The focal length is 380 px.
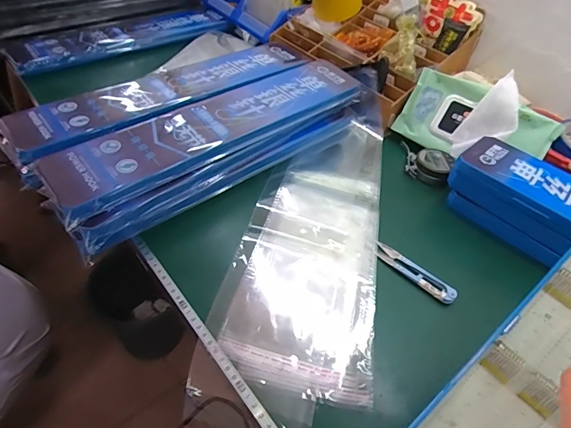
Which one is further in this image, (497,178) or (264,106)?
(264,106)

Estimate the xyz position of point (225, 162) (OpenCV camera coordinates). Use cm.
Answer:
(-7.6, -6.4, 47.5)

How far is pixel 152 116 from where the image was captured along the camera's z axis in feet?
1.580

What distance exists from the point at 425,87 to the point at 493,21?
0.183m

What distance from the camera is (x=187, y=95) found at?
20.89 inches

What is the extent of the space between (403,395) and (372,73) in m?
0.466

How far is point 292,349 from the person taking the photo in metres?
0.361

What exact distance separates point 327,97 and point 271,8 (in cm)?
32.7

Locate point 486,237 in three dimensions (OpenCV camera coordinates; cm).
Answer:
(24.6, 2.9, 47.7)

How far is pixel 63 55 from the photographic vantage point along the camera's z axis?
2.211ft

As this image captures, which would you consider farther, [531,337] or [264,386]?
[264,386]

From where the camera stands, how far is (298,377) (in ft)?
1.128

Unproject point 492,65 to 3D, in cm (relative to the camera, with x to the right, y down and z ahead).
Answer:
(34.2, -24.5, 64.4)

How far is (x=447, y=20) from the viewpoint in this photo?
61.7 centimetres

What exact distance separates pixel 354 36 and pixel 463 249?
42.5 cm

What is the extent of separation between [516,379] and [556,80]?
528mm

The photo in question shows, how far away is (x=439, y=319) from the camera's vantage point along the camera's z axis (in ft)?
1.322

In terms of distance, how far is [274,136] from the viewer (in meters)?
0.518

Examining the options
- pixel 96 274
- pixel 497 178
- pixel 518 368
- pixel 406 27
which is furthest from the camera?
pixel 96 274

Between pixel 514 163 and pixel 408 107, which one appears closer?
pixel 514 163

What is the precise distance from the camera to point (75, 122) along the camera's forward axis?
0.459 meters

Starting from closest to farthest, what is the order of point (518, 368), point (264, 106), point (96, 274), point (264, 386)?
point (518, 368) < point (264, 386) < point (264, 106) < point (96, 274)

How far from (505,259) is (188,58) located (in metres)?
0.605
